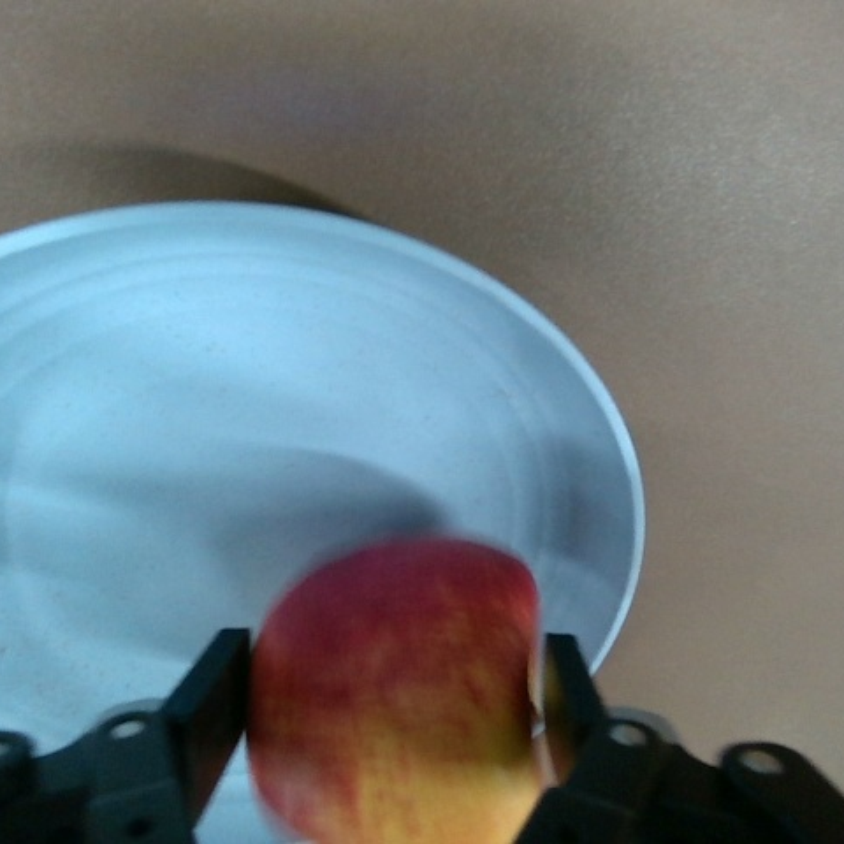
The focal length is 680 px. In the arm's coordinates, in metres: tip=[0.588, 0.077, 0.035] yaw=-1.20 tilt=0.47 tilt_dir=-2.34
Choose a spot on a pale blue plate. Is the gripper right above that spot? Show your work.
Pale blue plate: at (136, 440)
Spot straight below the gripper: (375, 577)
Error right in the picture ≈ -0.052 m
Error up in the picture ≈ 0.058 m
Picture right, in the arm's axes = (cos(yaw), sin(yaw)) = (cos(-1.20), sin(-1.20)) = (0.362, -0.932)
Picture up, in the arm's axes = (-sin(yaw), cos(yaw)) = (0.932, 0.362)
Move = error right × picture right + error up × picture up = -0.052 × (0.362, -0.932) + 0.058 × (0.932, 0.362) = (0.035, 0.069) m
Goal = tip + move = (0.588, 0.077) + (0.035, 0.069) = (0.623, 0.146) m
Length of the move = √(0.035² + 0.069²) = 0.077 m
Lined up (within 0.02 m)? 0.077 ≥ 0.02, so no
